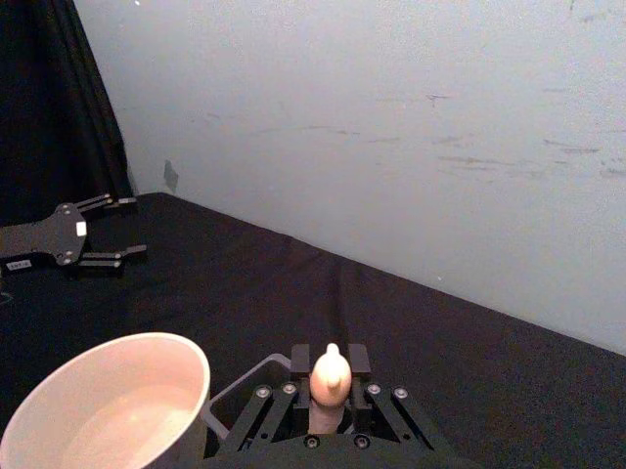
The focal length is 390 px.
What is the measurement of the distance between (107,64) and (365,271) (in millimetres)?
747

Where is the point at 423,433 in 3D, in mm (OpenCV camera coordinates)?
(34, 60, 116)

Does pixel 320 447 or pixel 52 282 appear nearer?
pixel 320 447

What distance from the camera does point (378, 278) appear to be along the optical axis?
48.3 centimetres

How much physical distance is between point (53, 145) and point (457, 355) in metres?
0.972

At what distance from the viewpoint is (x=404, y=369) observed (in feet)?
1.169

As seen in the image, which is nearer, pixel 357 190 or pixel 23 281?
pixel 357 190

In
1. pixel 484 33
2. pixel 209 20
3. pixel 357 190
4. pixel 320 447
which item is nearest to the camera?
pixel 320 447

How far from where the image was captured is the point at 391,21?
378mm

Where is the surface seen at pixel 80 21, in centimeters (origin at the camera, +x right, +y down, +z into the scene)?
(-50.5, -47.0, 83.6)

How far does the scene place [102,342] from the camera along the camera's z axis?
16.82 inches

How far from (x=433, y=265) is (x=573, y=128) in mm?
203

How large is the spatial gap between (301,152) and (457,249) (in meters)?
0.244

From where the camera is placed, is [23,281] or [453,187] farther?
[23,281]

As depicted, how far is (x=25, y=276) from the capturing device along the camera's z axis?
23.06 inches

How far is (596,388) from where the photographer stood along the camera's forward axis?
0.312 meters

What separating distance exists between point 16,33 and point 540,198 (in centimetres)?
103.0

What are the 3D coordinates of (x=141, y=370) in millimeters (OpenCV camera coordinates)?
(-142, 114, 319)

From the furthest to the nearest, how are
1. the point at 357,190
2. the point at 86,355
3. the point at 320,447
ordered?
the point at 357,190 → the point at 86,355 → the point at 320,447

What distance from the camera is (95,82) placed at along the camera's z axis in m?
0.872

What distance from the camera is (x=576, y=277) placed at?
1.155ft

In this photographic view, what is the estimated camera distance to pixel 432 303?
0.428 m

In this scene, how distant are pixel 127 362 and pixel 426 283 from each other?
1.106ft
